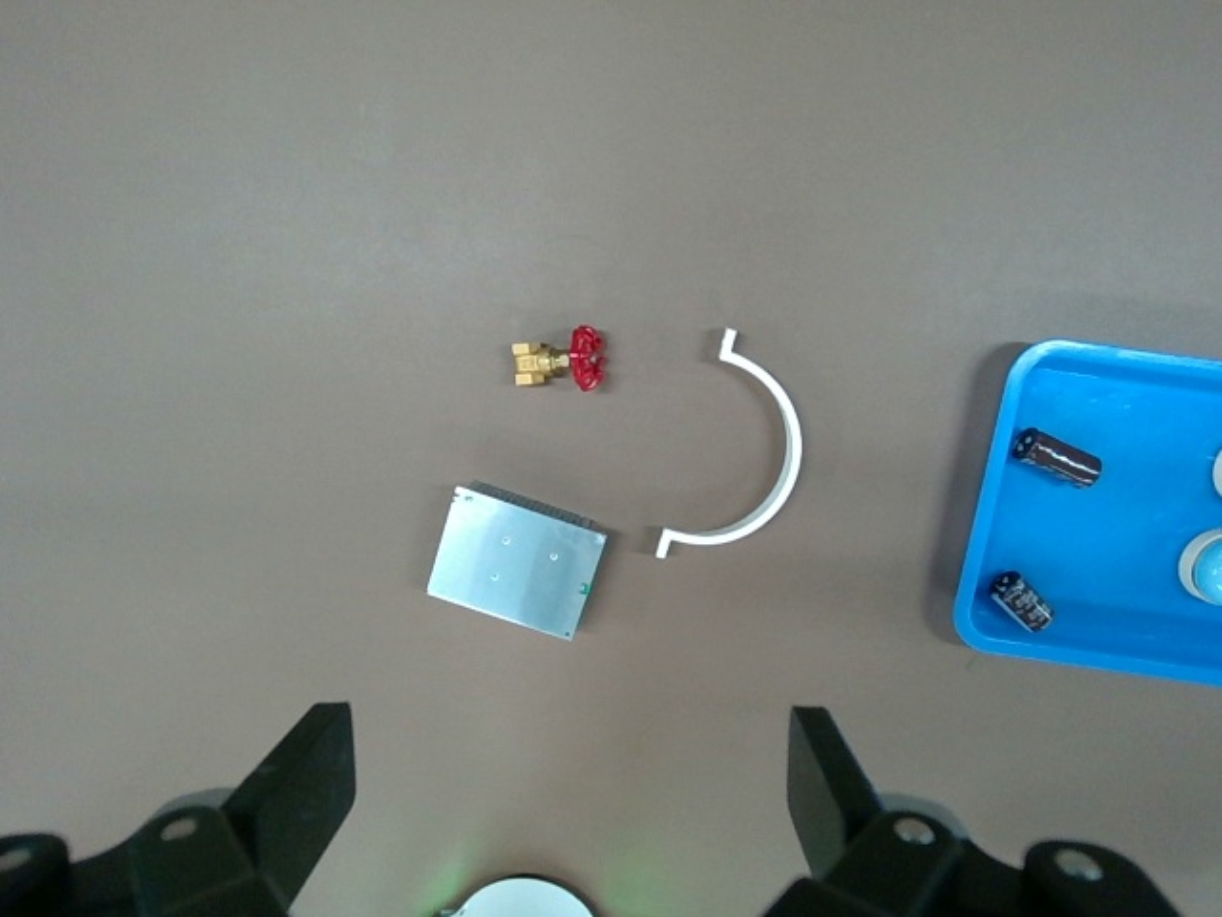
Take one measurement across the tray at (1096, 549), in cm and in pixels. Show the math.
Actual size ~ 26.2 cm
Edges: (1085, 666), (1129, 350)
Size in pixels = sqrt((1129 - 1085)**2 + (666 - 350)**2) = 319 px
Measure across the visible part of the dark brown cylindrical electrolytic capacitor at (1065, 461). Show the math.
Actual size ~ 6.9 cm
Edges: (1016, 439), (1098, 476)
Size in pixels = sqrt((1098 - 1016)**2 + (476 - 439)**2) = 90 px
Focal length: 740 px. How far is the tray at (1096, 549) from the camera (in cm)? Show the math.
Depth = focal length * actual size / size in pixels = 740 * 26.2 / 319 = 60.8 cm
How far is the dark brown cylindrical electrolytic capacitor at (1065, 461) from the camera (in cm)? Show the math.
Depth = focal length * actual size / size in pixels = 740 * 6.9 / 90 = 56.7 cm
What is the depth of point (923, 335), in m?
0.607
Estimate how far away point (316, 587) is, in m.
0.667
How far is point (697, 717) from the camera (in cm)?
67.3
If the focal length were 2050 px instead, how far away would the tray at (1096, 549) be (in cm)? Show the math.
Depth = focal length * actual size / size in pixels = 2050 * 26.2 / 319 = 168.4 cm
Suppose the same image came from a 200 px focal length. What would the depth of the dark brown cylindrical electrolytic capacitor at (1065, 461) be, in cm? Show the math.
Depth = focal length * actual size / size in pixels = 200 * 6.9 / 90 = 15.3 cm
